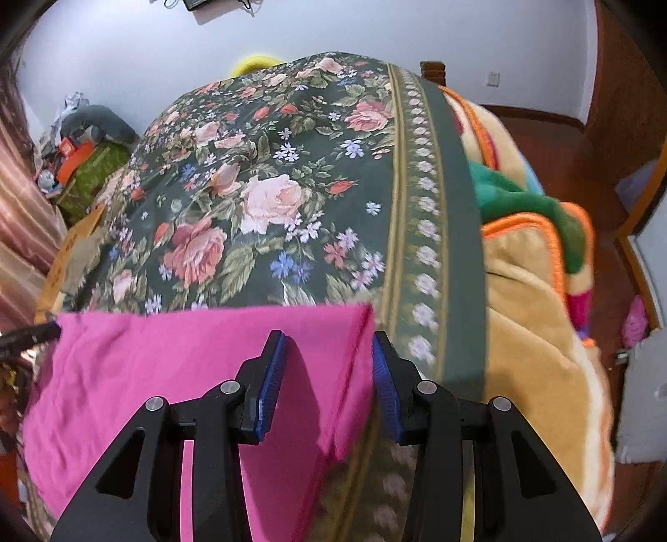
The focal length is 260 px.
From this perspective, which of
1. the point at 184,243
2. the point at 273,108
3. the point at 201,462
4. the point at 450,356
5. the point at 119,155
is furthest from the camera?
the point at 119,155

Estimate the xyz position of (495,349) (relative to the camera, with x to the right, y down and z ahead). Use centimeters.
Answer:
(9.5, 4.1, 11.8)

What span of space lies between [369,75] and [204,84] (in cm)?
125.0

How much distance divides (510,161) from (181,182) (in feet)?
1.092

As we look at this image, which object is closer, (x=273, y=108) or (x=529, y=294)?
(x=529, y=294)

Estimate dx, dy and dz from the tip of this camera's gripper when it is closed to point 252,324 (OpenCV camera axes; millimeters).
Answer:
(-40, -11, 1)

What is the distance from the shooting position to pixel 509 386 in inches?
4.16

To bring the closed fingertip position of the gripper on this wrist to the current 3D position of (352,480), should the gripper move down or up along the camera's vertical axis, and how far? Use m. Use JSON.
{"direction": "down", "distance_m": 0.063}

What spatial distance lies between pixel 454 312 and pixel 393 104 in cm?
22.6

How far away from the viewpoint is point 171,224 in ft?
0.653

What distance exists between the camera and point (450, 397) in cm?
6.9

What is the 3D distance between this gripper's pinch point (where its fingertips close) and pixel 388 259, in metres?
0.064

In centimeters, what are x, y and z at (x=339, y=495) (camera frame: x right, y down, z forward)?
(0.6, 10.8, 9.2)

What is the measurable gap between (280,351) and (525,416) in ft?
0.452

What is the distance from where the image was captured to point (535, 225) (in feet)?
0.452

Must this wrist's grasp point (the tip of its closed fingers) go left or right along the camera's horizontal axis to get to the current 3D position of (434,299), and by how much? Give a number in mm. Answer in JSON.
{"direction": "right", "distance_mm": 60}

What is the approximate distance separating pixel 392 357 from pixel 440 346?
0.045m

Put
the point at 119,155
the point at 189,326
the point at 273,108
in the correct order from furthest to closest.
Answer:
1. the point at 119,155
2. the point at 273,108
3. the point at 189,326

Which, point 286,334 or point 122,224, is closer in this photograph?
point 286,334

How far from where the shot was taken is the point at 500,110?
1044 millimetres

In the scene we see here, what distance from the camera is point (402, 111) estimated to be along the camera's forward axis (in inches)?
8.54

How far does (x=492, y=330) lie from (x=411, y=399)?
0.085m

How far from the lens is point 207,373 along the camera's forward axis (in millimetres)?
124

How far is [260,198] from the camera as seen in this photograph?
0.638 ft

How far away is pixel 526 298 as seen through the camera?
0.437 ft

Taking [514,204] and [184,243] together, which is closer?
[514,204]

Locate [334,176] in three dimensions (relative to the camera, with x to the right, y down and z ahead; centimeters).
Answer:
(0.7, -8.0, 19.7)
